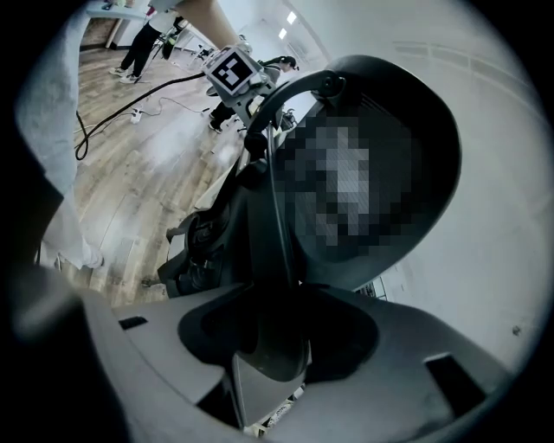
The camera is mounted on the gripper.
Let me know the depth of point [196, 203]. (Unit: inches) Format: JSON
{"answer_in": 41.1}

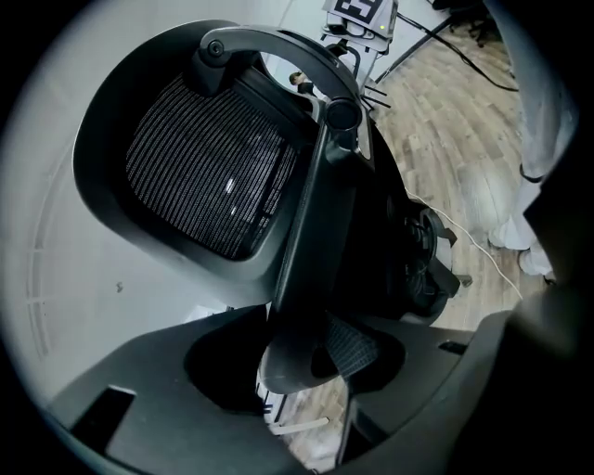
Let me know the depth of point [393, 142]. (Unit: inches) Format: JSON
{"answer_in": 45.2}

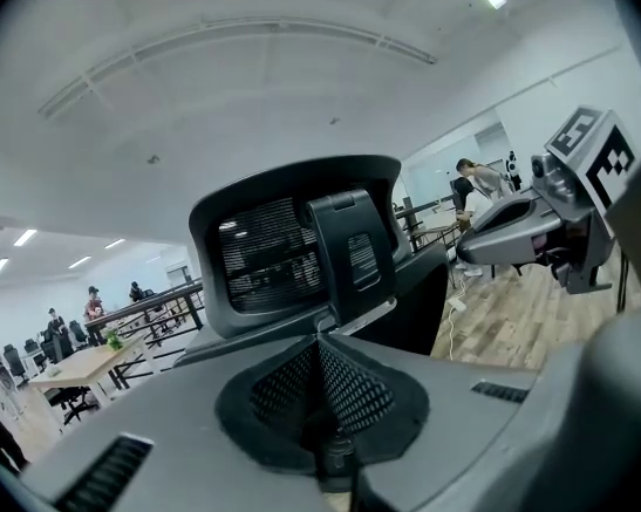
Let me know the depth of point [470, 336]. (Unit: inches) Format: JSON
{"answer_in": 40.8}

